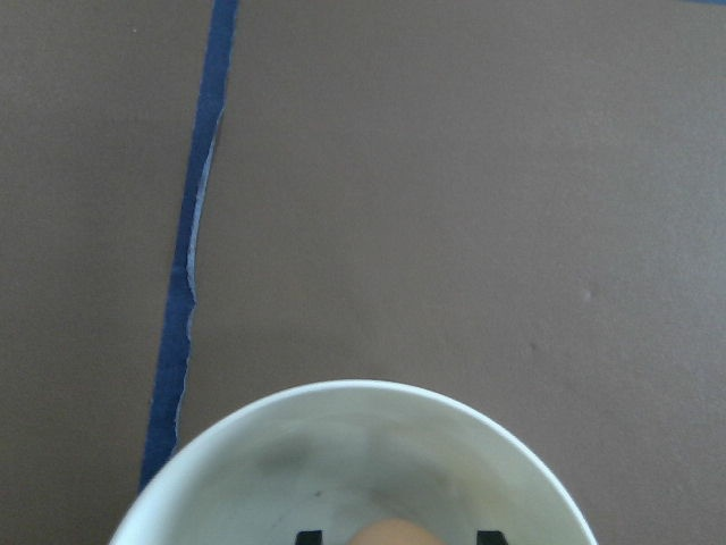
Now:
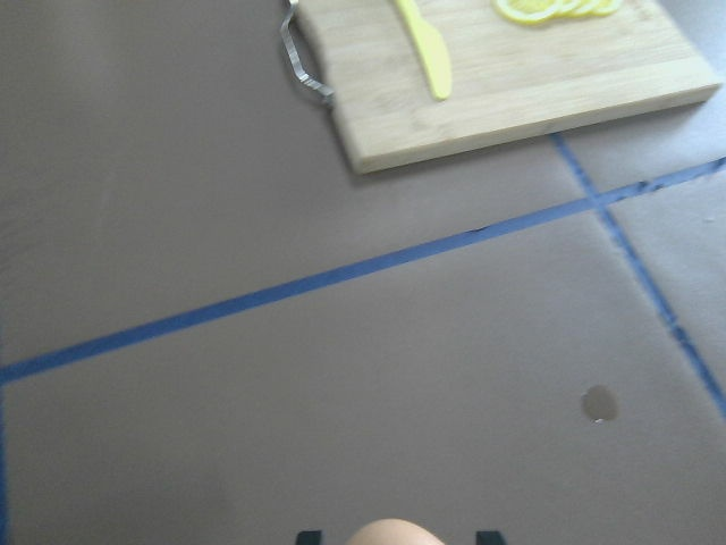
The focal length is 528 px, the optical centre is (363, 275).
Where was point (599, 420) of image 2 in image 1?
out of view
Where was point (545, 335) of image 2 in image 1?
out of view
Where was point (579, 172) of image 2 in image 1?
out of view
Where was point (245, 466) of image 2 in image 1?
[417, 212]
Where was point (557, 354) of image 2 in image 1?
out of view
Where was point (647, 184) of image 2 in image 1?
out of view
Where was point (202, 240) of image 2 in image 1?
out of view
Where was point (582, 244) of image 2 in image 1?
out of view
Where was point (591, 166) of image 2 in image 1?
out of view
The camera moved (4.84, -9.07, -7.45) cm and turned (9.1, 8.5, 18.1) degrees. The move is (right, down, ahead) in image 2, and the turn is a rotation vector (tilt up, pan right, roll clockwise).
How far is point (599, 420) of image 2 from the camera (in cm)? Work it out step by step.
In image 1: out of view, so can't triangulate
Estimated depth: about 29.9 cm
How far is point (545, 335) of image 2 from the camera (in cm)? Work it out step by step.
In image 1: out of view, so can't triangulate
Estimated depth: about 31.8 cm
